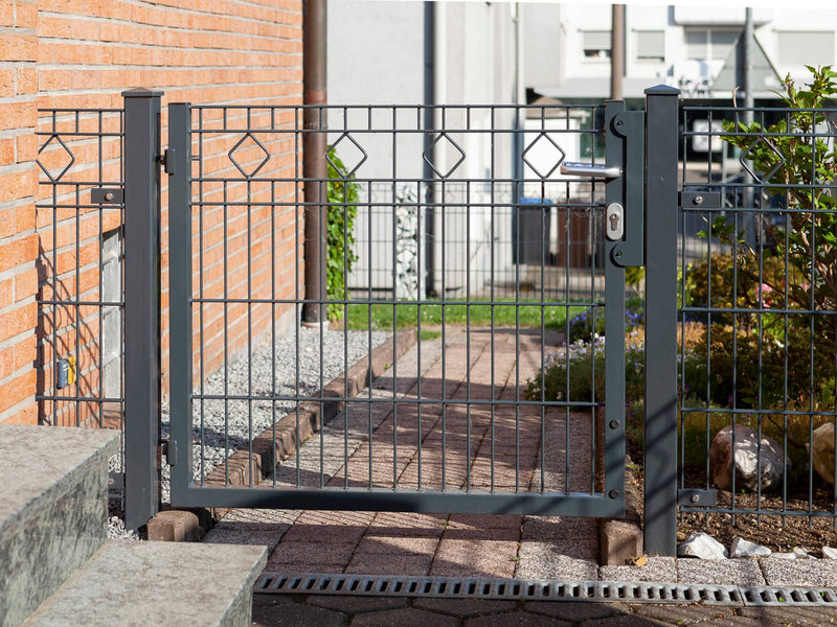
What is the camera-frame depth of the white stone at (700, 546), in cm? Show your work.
Edge pixels: (679, 546), (728, 553)
True span across the line of sight ≈ 20.1 cm
Span in the image = √((728 - 679)² + (553 - 546)²) = 49 px
Focal length ≈ 1210 px
Depth = focal length · true span / span in the image = 1210 · 20.1 / 49 = 496.3 cm
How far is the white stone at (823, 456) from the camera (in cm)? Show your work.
Edge pixels: (828, 422), (828, 482)
True span across the line of sight ≈ 28.6 cm
Span in the image = 482 - 422 = 60 px
Depth = focal length · true span / span in the image = 1210 · 28.6 / 60 = 576.8 cm
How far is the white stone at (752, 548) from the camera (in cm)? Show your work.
Edge pixels: (730, 550), (771, 551)
True span across the line of sight ≈ 16.7 cm
Span in the image = √((771 - 730)² + (551 - 550)²) = 41 px
Depth = focal length · true span / span in the image = 1210 · 16.7 / 41 = 492.9 cm
